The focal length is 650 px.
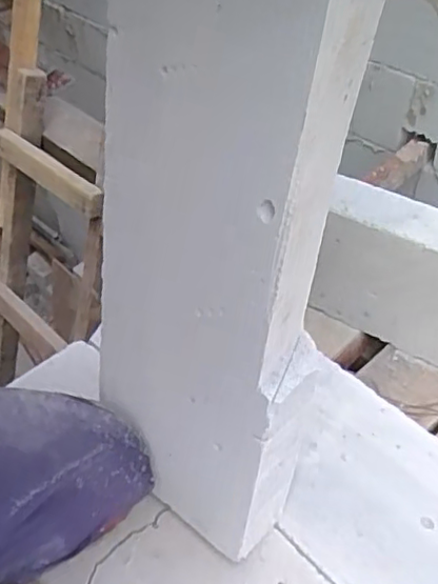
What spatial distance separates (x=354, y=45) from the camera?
382 millimetres

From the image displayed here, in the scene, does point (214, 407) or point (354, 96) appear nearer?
point (354, 96)

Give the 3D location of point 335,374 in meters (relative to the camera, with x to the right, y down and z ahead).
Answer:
(0.139, 0.097, 0.790)

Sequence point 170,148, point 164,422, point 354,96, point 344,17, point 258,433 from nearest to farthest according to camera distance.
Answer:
point 344,17 → point 354,96 → point 170,148 → point 258,433 → point 164,422

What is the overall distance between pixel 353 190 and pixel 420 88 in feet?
2.096

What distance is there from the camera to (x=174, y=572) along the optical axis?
0.641m

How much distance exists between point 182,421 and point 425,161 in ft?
3.516

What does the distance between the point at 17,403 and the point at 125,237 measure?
181 mm

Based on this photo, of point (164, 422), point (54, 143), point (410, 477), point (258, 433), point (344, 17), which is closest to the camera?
point (344, 17)

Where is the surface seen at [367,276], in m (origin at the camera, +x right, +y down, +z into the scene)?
(0.195, -0.022, 0.852)

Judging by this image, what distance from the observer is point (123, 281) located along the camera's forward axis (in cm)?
56.6

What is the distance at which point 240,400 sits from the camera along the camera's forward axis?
525 millimetres

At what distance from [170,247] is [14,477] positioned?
0.736ft

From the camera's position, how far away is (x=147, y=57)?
45.4cm

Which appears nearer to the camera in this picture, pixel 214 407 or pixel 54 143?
pixel 214 407

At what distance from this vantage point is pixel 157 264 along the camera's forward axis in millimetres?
534

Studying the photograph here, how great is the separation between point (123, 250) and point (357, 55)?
0.837ft

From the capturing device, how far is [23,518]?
535mm

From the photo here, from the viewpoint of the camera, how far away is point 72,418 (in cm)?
58.6

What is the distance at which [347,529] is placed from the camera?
2.198ft

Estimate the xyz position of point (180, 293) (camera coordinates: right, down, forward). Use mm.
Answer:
(-31, 0, 528)

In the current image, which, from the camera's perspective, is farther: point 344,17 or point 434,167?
point 434,167

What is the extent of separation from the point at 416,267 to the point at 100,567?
483 millimetres
